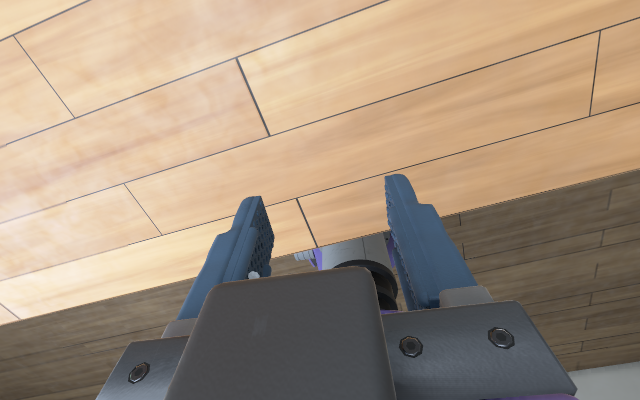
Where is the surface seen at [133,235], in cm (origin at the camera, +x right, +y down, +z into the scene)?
(-24.2, 4.6, 39.5)

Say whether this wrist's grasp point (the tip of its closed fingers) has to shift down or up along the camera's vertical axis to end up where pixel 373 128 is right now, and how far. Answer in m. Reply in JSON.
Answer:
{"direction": "up", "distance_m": 0.079}

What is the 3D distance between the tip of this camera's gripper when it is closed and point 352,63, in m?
0.185

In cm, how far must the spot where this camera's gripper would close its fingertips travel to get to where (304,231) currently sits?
23.3

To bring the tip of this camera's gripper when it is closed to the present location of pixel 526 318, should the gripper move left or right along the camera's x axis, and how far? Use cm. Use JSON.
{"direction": "right", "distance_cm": 4.0}

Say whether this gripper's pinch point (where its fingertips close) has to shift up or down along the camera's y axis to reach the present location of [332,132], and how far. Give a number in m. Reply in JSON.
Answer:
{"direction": "up", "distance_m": 0.075}

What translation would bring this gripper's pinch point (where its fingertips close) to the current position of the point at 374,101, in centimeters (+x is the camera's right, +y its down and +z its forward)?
(5.1, -10.2, 14.4)

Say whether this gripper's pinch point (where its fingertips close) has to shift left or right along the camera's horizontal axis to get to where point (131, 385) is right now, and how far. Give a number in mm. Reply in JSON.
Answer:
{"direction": "left", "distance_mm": 45}

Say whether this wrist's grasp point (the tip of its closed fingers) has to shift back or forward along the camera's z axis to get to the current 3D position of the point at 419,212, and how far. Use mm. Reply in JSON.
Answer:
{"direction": "back", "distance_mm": 42}

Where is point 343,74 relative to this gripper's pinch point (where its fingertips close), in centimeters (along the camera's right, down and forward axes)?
(1.9, -12.4, 13.2)

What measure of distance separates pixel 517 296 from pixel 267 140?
1.652 m

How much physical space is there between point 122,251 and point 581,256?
1.731 m

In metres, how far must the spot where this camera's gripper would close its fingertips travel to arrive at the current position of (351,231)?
0.234

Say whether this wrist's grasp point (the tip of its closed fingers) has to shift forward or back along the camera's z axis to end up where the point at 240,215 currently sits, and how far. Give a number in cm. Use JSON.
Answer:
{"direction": "back", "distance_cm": 1.9}

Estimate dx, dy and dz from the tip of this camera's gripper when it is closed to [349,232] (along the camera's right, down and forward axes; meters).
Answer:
(0.034, 0.037, 0.229)

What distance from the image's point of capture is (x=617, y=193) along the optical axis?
3.913ft

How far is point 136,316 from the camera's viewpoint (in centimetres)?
162.3

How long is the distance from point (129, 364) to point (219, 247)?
0.175ft

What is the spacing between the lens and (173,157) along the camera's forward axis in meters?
0.337

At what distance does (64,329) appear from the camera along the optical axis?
1.690 meters
